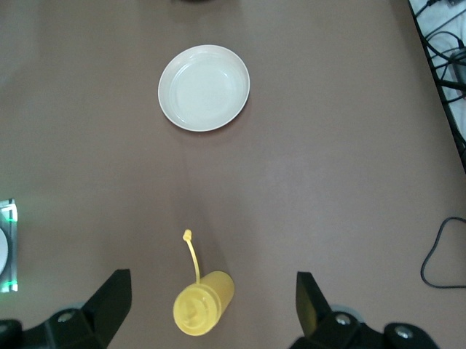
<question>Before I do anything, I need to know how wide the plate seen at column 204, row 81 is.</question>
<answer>19.7 cm</answer>
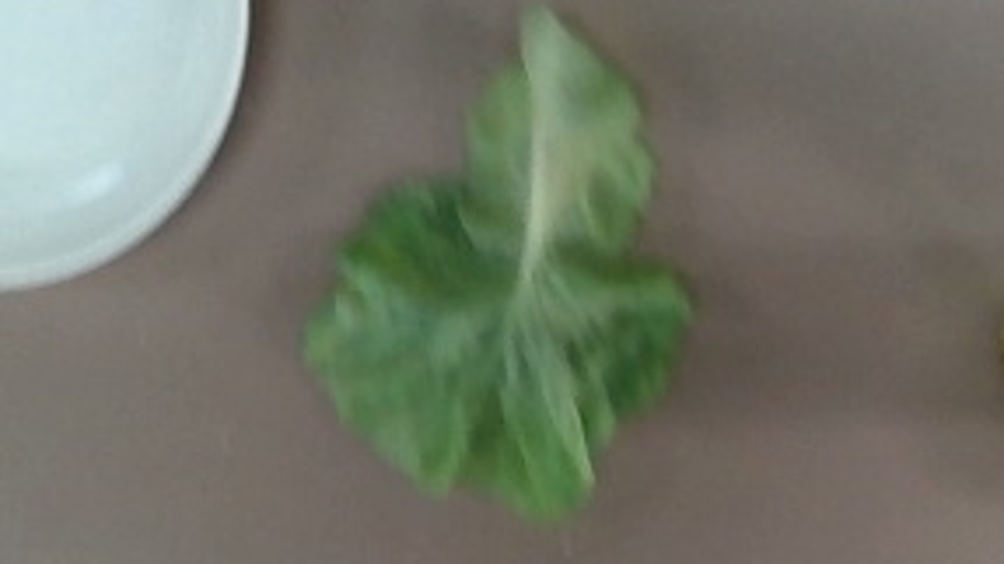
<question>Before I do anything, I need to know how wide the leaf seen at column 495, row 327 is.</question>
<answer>10.8 cm</answer>
